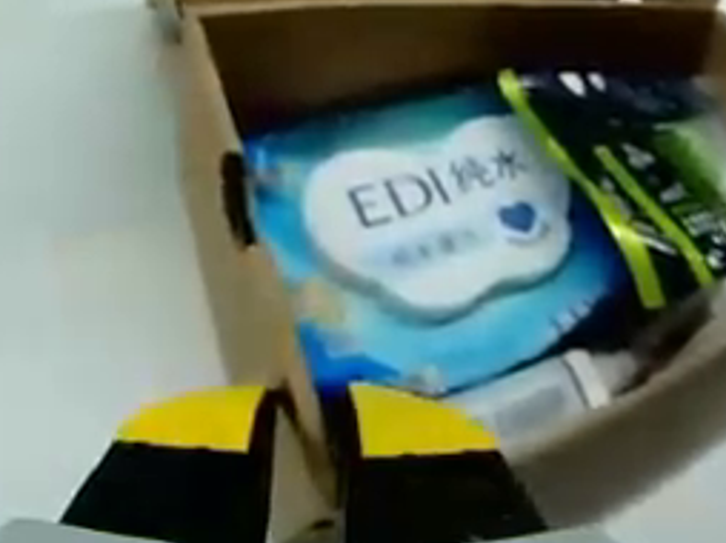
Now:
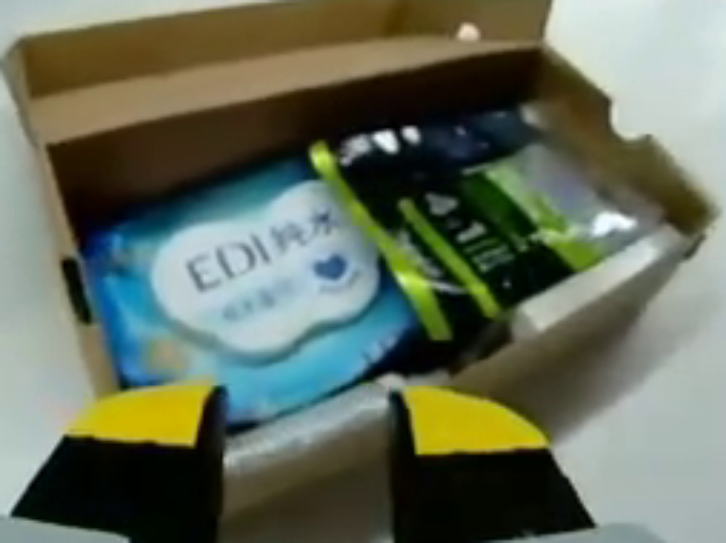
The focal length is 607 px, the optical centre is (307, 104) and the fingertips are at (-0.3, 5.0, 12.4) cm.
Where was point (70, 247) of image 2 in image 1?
[232, 142]
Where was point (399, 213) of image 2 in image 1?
[598, 160]
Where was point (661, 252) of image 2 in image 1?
out of view
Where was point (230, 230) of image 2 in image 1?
[400, 159]
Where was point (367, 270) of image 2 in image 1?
[558, 223]
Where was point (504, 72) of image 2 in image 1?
[677, 34]
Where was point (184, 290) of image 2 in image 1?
[344, 224]
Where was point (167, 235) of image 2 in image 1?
[324, 157]
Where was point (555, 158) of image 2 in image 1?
out of view
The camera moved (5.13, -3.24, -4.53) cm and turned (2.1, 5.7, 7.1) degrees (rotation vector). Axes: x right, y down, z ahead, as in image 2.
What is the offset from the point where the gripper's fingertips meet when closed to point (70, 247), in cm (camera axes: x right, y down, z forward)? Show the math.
In image 1: (232, 142)
Lens distortion: too large to triangulate
Depth by eye ~ 19.9 cm
Right of the camera ~ -8.4 cm
Down from the camera ~ 5.0 cm
Offset = (right, down, depth) - fingertips = (-8.4, 5.0, 19.9) - (-0.3, 5.0, 12.4) = (-8.1, 0.0, 7.5) cm
Between the fingers? no
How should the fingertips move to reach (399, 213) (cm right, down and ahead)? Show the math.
In image 1: (598, 160)
Lens distortion: too large to triangulate
Depth by eye ~ 27.0 cm
Right of the camera ~ 4.2 cm
Down from the camera ~ 5.0 cm
Offset = (right, down, depth) - fingertips = (4.2, 5.0, 27.0) - (-0.3, 5.0, 12.4) = (4.5, 0.0, 14.6) cm
Between the fingers? no
